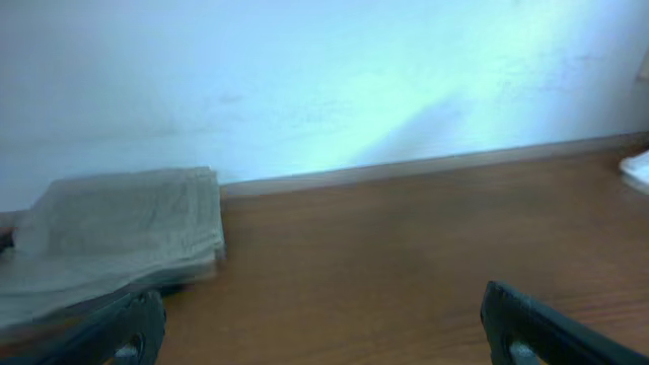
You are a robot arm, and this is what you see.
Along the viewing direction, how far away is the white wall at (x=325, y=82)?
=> 601 mm
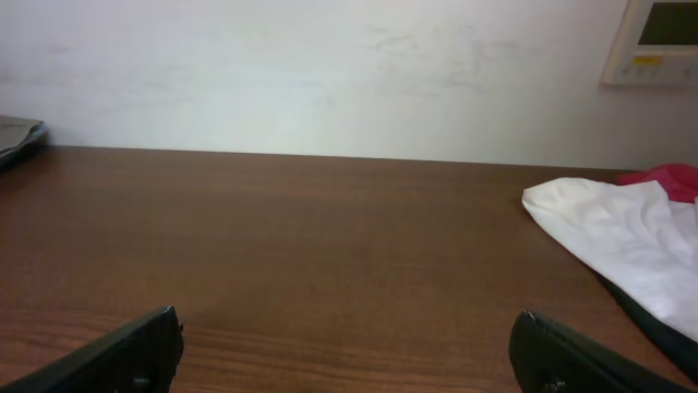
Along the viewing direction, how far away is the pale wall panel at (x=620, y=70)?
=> 517 mm
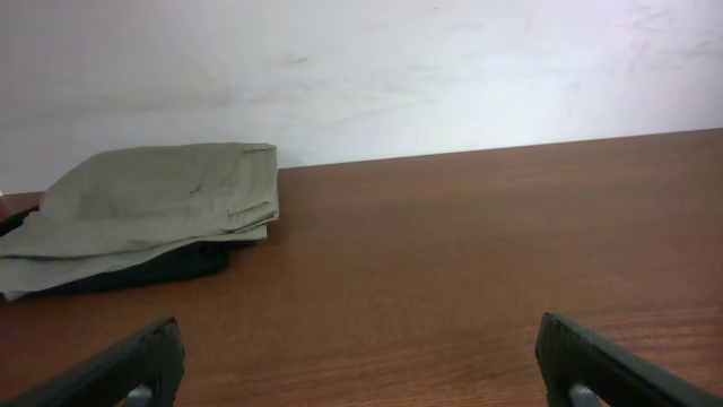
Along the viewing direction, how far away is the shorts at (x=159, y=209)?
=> 417 mm
